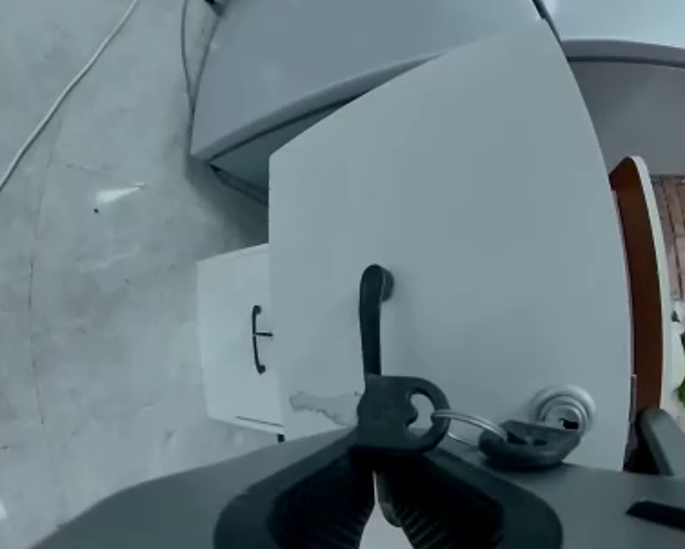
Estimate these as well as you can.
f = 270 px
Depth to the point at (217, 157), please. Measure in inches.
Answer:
23 in
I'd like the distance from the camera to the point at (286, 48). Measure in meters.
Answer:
0.44 m
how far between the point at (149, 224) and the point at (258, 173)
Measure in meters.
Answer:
0.28 m
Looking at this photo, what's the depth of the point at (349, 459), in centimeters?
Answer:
8 cm
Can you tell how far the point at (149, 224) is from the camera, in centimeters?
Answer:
49 cm
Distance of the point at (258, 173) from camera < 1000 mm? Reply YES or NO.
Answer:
YES
